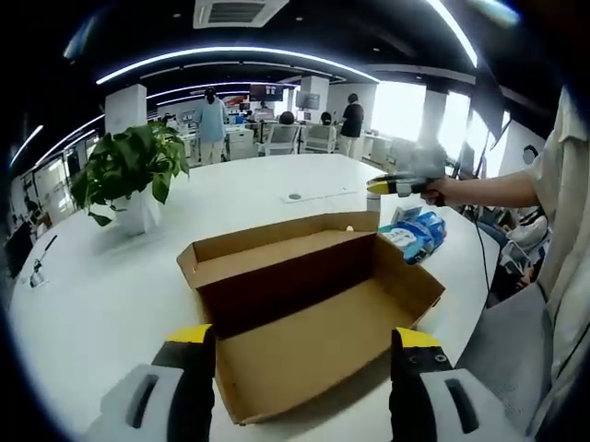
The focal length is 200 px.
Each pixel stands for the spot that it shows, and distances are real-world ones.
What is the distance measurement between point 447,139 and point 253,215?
463.4cm

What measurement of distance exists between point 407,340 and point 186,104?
22.886 feet

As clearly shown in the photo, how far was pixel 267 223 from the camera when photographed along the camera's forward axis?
472 millimetres

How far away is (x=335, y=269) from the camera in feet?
0.986

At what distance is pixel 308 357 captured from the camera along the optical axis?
219 mm

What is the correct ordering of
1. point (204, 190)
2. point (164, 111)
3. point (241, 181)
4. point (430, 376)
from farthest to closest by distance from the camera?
1. point (164, 111)
2. point (241, 181)
3. point (204, 190)
4. point (430, 376)

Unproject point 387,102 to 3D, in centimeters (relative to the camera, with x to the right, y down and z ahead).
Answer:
(215.8, -356.0, 376.0)

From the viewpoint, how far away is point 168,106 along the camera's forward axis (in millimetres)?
3800

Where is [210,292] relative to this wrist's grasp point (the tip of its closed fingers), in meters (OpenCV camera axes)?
(-0.107, 0.011, 0.079)

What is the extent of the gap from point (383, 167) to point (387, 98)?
6.556 feet

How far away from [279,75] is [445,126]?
16.188 feet

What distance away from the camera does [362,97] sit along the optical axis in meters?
4.201

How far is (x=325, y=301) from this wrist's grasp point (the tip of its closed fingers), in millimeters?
184

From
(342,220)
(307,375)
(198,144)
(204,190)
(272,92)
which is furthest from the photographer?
(272,92)

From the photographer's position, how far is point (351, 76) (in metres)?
3.888

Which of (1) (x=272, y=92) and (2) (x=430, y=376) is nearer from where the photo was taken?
(2) (x=430, y=376)

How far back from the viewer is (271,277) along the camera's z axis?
0.796ft

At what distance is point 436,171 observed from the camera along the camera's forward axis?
0.313 meters

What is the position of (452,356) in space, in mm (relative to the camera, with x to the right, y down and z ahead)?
(243, 192, 205)

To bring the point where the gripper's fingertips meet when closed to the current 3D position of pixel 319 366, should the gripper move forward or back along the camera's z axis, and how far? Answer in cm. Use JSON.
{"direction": "forward", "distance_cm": 8.5}

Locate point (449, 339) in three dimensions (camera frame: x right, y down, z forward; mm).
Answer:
(251, 172, 233)

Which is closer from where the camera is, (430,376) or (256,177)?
(430,376)

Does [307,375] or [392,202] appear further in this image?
[392,202]

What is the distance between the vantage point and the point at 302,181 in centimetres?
72.5

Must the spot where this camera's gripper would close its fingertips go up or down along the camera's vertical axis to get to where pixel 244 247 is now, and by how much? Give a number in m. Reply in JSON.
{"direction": "up", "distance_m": 0.036}

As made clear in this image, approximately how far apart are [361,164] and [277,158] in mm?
506

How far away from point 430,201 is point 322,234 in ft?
0.871
